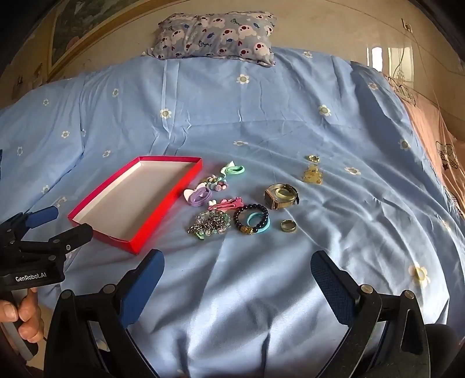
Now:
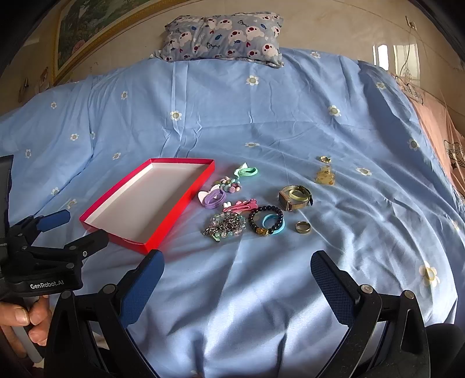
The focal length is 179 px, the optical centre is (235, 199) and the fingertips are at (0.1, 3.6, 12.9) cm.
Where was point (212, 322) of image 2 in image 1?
[195, 320]
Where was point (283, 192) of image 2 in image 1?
[269, 191]
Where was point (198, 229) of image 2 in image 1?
[183, 227]
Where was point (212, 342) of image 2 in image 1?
[195, 340]
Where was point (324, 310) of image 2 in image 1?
[309, 310]
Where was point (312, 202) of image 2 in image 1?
[299, 201]
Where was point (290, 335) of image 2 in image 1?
[273, 335]
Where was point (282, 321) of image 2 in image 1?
[265, 321]
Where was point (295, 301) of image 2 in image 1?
[278, 300]
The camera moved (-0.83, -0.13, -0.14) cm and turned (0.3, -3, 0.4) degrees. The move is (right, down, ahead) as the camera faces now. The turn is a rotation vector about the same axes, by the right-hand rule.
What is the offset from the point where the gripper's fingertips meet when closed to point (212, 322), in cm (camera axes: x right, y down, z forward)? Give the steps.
Match in image 1: (195, 320)
Lens distortion: too large to triangulate
Depth by eye ≈ 13.8 cm
Right of the camera ≈ -2.2 cm
Down from the camera ≈ 11.5 cm
From the fingertips = (right, down, depth) - fingertips = (-2.2, 11.5, 13.8) - (0.1, 3.6, 12.9) = (-2.3, 7.9, 0.9) cm
Between the fingers? no
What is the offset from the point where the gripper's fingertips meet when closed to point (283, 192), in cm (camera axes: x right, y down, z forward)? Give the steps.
Match in image 1: (269, 191)
Lens distortion: small
Corrected for the turn = (269, 191) rotated by (-0.3, 3, -0.4) degrees = (279, 192)
Parallax in x = 279 - 283 = -4 px, too small to triangulate
Depth by eye ≈ 28.8 cm
Right of the camera ≈ 7.9 cm
Down from the camera ≈ -1.1 cm
From the fingertips = (right, down, depth) - fingertips = (7.9, -1.1, 28.8) - (0.1, 3.6, 12.9) = (7.8, -4.7, 15.9) cm
Between the fingers? no
